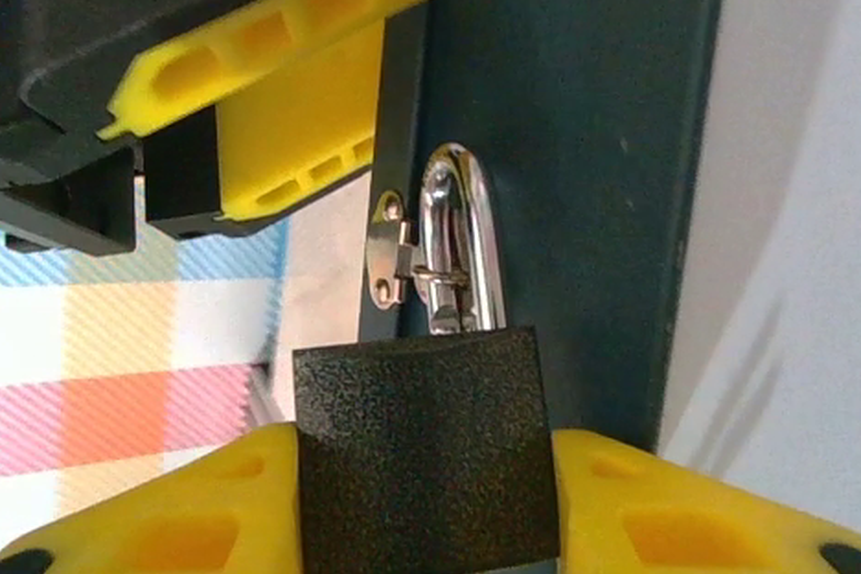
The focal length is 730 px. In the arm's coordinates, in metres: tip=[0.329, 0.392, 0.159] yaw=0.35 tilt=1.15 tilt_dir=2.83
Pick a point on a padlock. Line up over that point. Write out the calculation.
Padlock: pixel (420, 460)
Spot straight below the gripper: (431, 470)
Error right in the picture ≈ 0.006 m
Error up in the picture ≈ 0.003 m
Picture right, in the arm's axes = (cos(yaw), sin(yaw)) = (cos(0.35), sin(0.35)) = (0.939, 0.343)
Picture up, in the arm's axes = (-sin(yaw), cos(yaw)) = (-0.343, 0.939)
Move = error right * picture right + error up * picture up = 0.006 * (0.939, 0.343) + 0.003 * (-0.343, 0.939) = (0.005, 0.005) m
Goal = tip + move = (0.329, 0.392) + (0.005, 0.005) = (0.334, 0.397) m
Distance to move = sqrt(0.005^2 + 0.005^2) = 0.007 m
Lined up before moving (within 0.02 m)? 0.007 < 0.02, so yes
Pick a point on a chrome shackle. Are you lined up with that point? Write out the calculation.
Chrome shackle: pixel (475, 236)
Spot straight below the gripper: (431, 470)
Error right in the picture ≈ -0.006 m (measured in the arm's xy plane; from this camera angle, the point appears right of the landing spot)
Error up in the picture ≈ 0.031 m
Picture right, in the arm's axes = (cos(yaw), sin(yaw)) = (cos(0.35), sin(0.35)) = (0.939, 0.343)
Picture up, in the arm's axes = (-sin(yaw), cos(yaw)) = (-0.343, 0.939)
Move = error right * picture right + error up * picture up = -0.006 * (0.939, 0.343) + 0.031 * (-0.343, 0.939) = (-0.016, 0.027) m
Goal = tip + move = (0.329, 0.392) + (-0.016, 0.027) = (0.313, 0.419) m
Distance to move = sqrt((-0.016)^2 + 0.027^2) = 0.031 m
Lined up (within 0.02 m)? 0.031 >= 0.02, so no
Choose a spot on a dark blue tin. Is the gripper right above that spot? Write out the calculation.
Dark blue tin: pixel (595, 85)
Spot straight below the gripper: (431, 470)
Error right in the picture ≈ 0.013 m
Error up in the picture ≈ 0.050 m
Picture right, in the arm's axes = (cos(yaw), sin(yaw)) = (cos(0.35), sin(0.35)) = (0.939, 0.343)
Picture up, in the arm's axes = (-sin(yaw), cos(yaw)) = (-0.343, 0.939)
Move = error right * picture right + error up * picture up = 0.013 * (0.939, 0.343) + 0.050 * (-0.343, 0.939) = (-0.005, 0.051) m
Goal = tip + move = (0.329, 0.392) + (-0.005, 0.051) = (0.324, 0.443) m
Distance to move = sqrt((-0.005)^2 + 0.051^2) = 0.051 m
Lined up (within 0.02 m)? 0.051 >= 0.02, so no
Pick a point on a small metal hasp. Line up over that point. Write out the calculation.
Small metal hasp: pixel (389, 252)
Spot straight below the gripper: (431, 470)
Error right in the picture ≈ -0.026 m
Error up in the picture ≈ 0.030 m
Picture right, in the arm's axes = (cos(yaw), sin(yaw)) = (cos(0.35), sin(0.35)) = (0.939, 0.343)
Picture up, in the arm's axes = (-sin(yaw), cos(yaw)) = (-0.343, 0.939)
Move = error right * picture right + error up * picture up = -0.026 * (0.939, 0.343) + 0.030 * (-0.343, 0.939) = (-0.035, 0.019) m
Goal = tip + move = (0.329, 0.392) + (-0.035, 0.019) = (0.294, 0.411) m
Distance to move = sqrt((-0.035)^2 + 0.019^2) = 0.040 m
Lined up before moving (within 0.02 m)? 0.040 >= 0.02, so no
